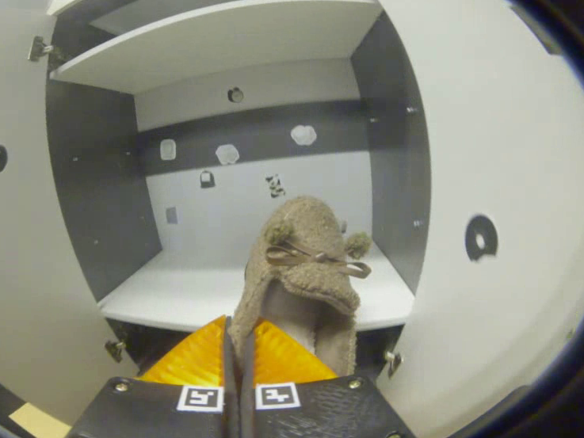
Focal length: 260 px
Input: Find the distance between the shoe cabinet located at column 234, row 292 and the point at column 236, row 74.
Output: 19.0 inches
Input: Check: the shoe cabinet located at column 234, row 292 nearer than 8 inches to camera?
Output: no
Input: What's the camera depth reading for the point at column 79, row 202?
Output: 11.9 inches
